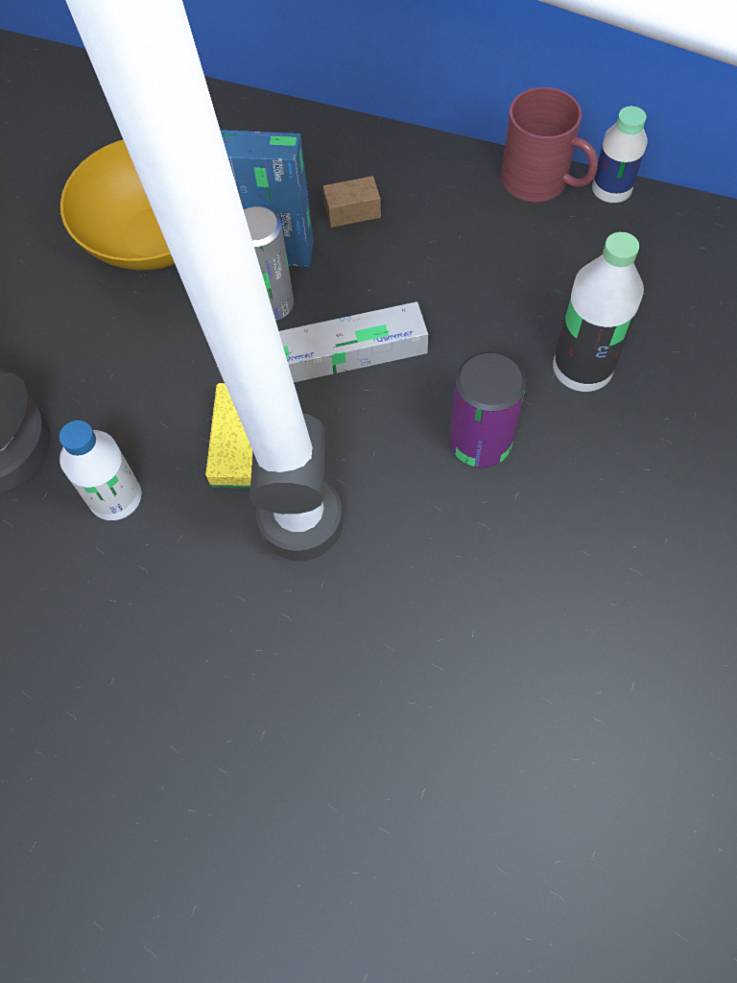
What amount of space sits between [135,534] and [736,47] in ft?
2.346

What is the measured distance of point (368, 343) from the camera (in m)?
0.987

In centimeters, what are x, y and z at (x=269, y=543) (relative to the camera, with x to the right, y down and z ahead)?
(-9.8, 5.2, 90.6)

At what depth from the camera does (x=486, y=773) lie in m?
0.824

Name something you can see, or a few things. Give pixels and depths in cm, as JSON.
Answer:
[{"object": "bottle", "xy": [99, 471], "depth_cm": 86.2}]

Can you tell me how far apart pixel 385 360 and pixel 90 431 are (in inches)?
13.24

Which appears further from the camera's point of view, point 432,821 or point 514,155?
point 514,155

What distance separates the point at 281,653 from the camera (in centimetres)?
87.8

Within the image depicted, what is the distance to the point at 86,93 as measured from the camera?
122.1 cm

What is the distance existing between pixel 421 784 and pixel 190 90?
23.90 inches

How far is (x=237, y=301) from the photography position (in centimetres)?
57.7

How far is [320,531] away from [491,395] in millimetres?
211

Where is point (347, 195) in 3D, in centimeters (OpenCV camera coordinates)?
(-2.4, -35.0, 108.5)

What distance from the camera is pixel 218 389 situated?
978 millimetres

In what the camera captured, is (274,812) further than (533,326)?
No

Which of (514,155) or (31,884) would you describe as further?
(514,155)

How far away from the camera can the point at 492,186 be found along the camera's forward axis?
1129 millimetres

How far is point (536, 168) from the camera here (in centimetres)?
106.8
